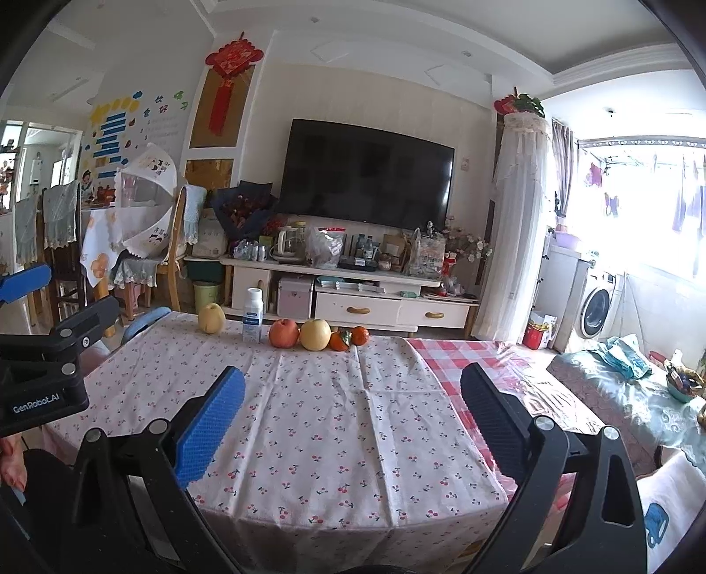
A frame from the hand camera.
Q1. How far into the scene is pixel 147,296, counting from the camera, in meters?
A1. about 1.667 meters

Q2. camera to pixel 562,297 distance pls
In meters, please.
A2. about 1.893 meters

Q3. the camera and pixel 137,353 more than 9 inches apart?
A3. yes

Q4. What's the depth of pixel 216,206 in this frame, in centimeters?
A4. about 156.0 centimeters

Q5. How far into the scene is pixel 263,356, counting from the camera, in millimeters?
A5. about 606 millimeters

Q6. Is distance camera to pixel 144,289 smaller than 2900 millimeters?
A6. yes

